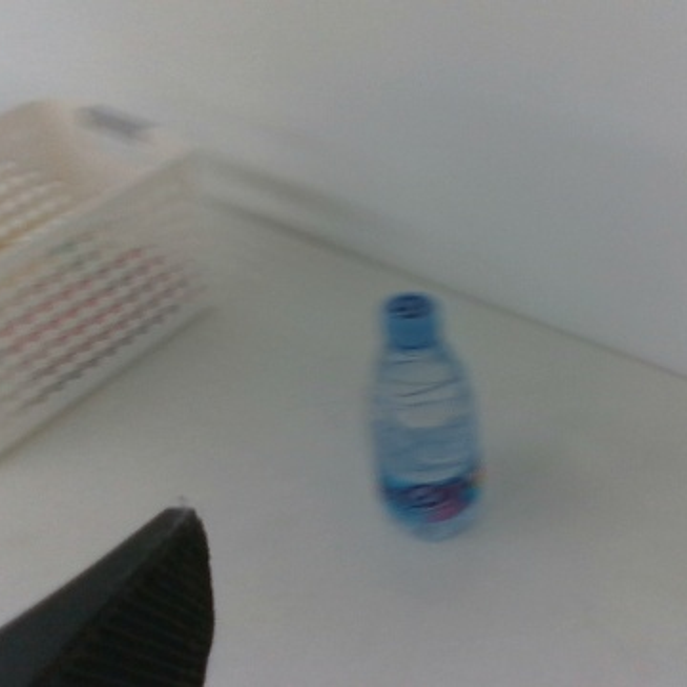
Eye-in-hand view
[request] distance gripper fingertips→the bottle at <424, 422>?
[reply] 349mm
